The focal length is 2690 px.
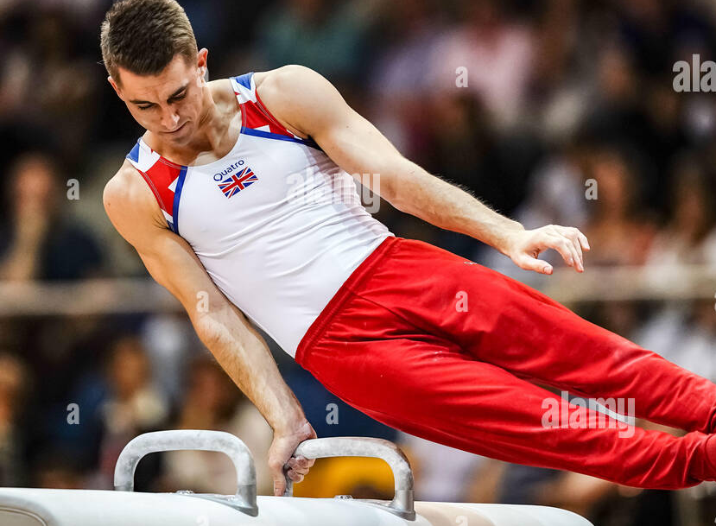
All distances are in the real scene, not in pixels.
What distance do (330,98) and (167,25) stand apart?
61 cm

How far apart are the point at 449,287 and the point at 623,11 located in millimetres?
6427

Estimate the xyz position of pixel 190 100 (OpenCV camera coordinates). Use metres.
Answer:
(-0.42, -0.41, 6.70)

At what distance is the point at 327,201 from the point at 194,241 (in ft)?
1.22

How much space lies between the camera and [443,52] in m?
13.4

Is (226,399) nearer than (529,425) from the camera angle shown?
No

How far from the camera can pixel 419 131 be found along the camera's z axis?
1265cm

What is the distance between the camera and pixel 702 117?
1223 cm

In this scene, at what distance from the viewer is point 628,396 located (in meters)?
6.53

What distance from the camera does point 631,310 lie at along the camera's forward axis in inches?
426

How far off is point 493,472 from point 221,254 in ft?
13.0

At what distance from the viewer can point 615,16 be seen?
12959mm

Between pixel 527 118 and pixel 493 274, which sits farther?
pixel 527 118

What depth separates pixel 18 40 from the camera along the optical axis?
14696 mm

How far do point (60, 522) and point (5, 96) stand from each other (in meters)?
9.35

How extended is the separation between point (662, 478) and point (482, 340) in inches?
32.7

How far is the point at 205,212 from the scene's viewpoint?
22.7 ft

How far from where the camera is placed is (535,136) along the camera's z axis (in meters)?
12.6

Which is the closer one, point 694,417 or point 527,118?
point 694,417

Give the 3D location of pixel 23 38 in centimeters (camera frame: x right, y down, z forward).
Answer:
(-183, -123, 1467)

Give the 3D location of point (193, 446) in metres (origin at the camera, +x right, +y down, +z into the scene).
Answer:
(-0.39, 0.43, 6.28)
